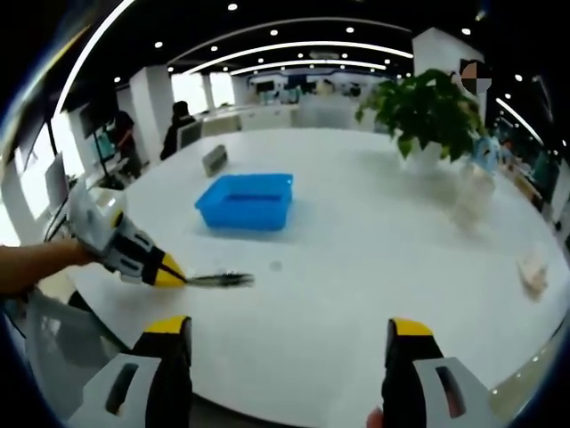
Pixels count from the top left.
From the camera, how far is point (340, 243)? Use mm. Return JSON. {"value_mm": 292}
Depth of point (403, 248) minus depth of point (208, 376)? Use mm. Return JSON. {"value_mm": 122}
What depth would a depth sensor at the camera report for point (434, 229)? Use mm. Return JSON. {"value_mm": 294}
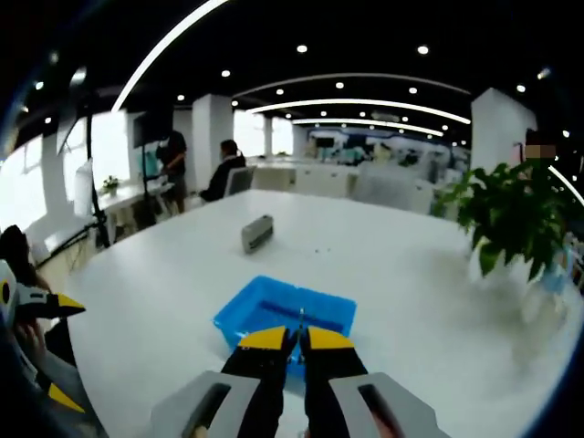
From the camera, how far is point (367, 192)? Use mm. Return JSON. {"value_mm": 1413}
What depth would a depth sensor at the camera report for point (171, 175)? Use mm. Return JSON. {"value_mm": 1974}
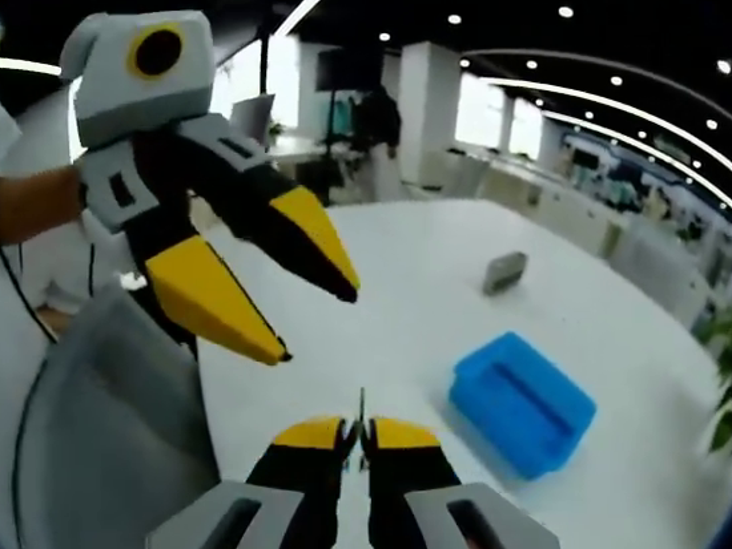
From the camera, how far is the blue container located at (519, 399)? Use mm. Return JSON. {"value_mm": 304}
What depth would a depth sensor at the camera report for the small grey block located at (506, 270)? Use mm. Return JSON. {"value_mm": 491}
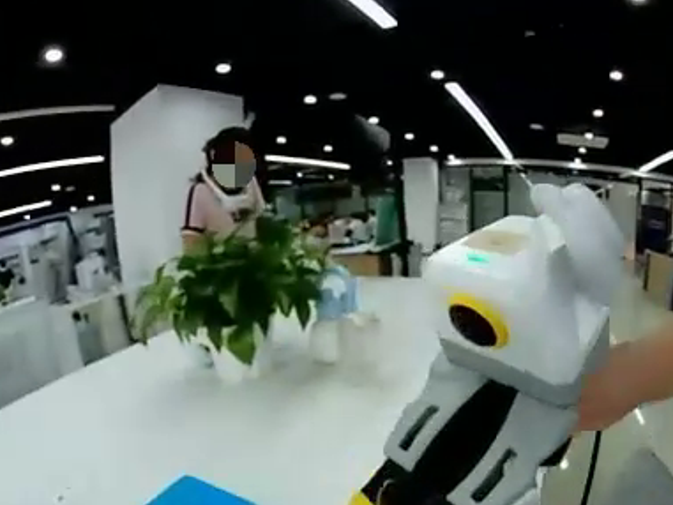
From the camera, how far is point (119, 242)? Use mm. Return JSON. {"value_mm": 3125}
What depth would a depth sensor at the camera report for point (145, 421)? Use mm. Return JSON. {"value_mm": 579}
